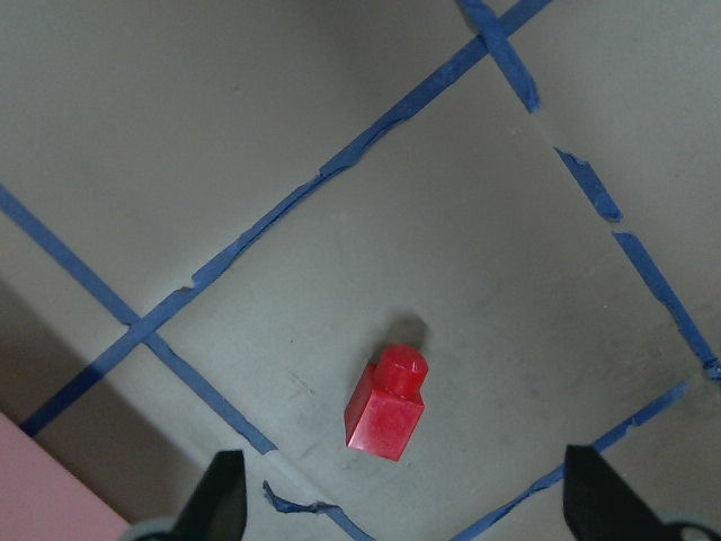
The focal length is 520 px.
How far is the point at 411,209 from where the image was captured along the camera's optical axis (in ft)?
0.813

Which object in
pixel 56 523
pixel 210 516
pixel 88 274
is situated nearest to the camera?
pixel 210 516

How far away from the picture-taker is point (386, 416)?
0.263m

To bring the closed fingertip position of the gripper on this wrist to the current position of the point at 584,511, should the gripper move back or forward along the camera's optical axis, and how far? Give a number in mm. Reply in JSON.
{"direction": "back", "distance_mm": 29}

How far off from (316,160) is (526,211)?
4.07 inches

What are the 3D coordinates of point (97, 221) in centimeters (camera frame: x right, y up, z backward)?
(-12.4, 2.1, -24.0)

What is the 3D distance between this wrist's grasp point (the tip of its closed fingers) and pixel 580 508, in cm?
5.1

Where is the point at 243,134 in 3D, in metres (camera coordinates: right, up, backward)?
(-0.055, 0.059, -0.234)

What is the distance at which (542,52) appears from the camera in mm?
234

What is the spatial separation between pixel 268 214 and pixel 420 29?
10.7cm

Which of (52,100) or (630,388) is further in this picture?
(630,388)

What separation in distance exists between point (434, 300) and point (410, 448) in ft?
0.282

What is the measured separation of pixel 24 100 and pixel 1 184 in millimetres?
39

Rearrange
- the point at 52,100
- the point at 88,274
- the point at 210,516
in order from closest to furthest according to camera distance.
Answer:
1. the point at 210,516
2. the point at 52,100
3. the point at 88,274

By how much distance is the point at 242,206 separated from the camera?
24.3 centimetres

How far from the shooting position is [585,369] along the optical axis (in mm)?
278

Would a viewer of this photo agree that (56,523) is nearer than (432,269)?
No

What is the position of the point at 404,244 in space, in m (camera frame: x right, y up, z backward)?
(0.018, 0.011, -0.252)

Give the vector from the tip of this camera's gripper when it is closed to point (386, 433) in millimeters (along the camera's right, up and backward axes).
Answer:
(-1, -25, -106)

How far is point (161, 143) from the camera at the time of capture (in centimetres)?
23.3

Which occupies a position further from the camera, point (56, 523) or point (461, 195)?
point (56, 523)

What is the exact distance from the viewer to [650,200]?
253 mm

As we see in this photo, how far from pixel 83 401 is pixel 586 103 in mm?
288

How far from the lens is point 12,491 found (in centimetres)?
27.0

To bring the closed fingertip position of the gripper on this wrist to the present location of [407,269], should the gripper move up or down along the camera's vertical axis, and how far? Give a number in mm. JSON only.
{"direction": "up", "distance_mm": 59}

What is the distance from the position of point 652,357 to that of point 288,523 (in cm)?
21.9

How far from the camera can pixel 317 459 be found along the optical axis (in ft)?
0.930
